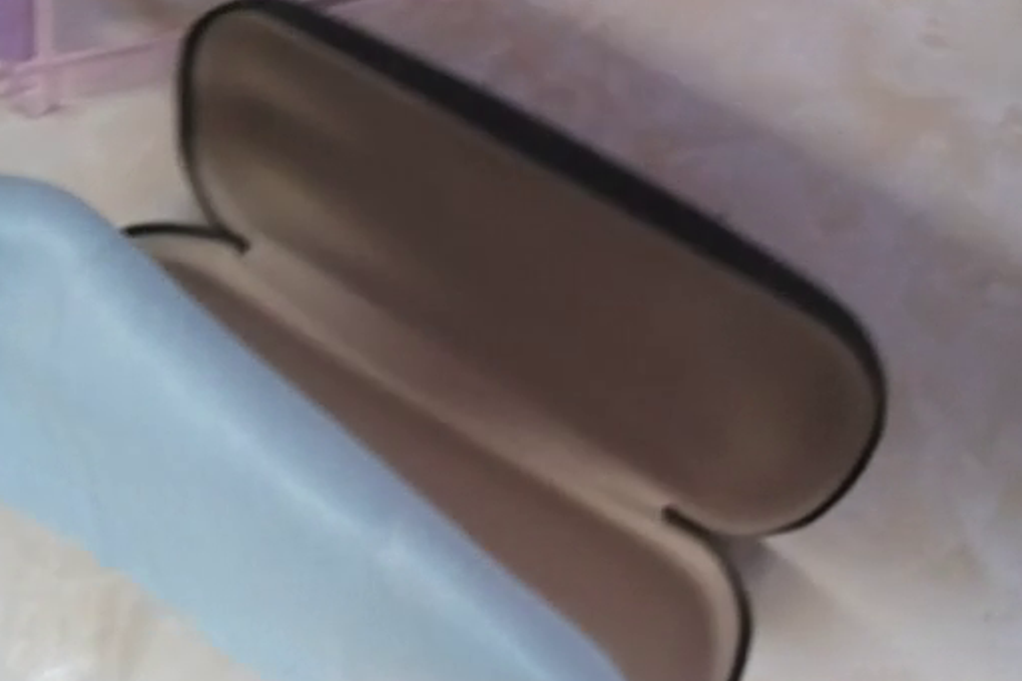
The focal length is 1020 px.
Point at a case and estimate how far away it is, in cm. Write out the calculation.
Location: (606, 381)
Edges: (180, 142), (784, 530)
Apparent span = √((784 − 180)² + (530 − 142)²) = 718 px
Real span ≈ 15.5 cm
Distance from the camera = focal length × real span ÷ apparent span = 1020 × 15.5 ÷ 718 = 22.0 cm
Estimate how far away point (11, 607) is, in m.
0.215
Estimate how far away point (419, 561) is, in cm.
9.8
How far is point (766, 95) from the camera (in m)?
0.234
